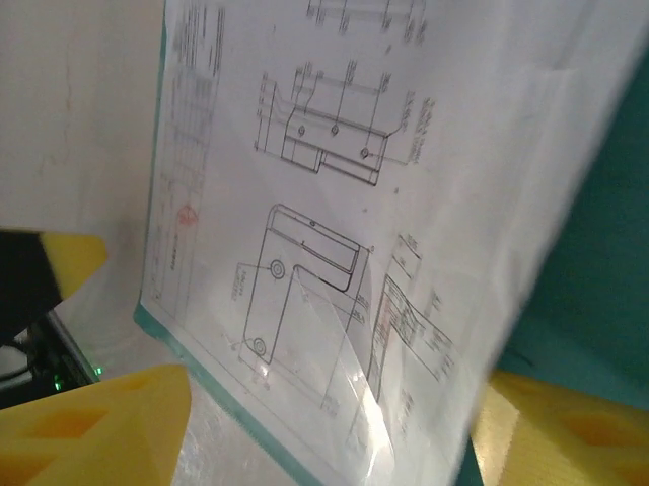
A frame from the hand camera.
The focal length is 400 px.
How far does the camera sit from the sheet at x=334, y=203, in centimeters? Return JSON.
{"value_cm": 14.8}

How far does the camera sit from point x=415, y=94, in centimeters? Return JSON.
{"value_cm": 12.2}

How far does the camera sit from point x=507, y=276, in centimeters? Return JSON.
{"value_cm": 11.2}

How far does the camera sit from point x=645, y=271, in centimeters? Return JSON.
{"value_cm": 9.4}

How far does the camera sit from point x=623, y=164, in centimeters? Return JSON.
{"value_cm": 9.3}

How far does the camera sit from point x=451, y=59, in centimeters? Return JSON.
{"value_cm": 11.4}

